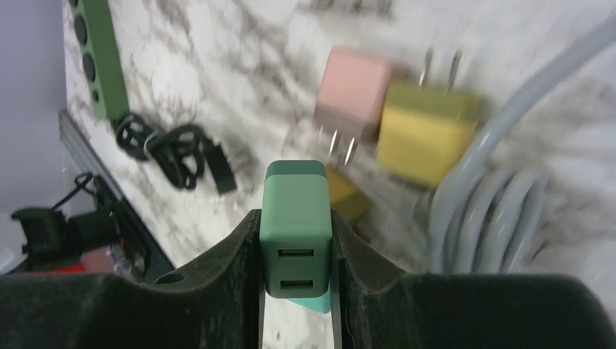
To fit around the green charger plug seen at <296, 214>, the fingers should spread 1.0 inches.
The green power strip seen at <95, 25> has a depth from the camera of 15.0 inches.
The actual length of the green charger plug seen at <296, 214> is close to 2.2 inches.
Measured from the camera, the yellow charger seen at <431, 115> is 5.7 inches away.
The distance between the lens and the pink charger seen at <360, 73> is 6.4 inches.
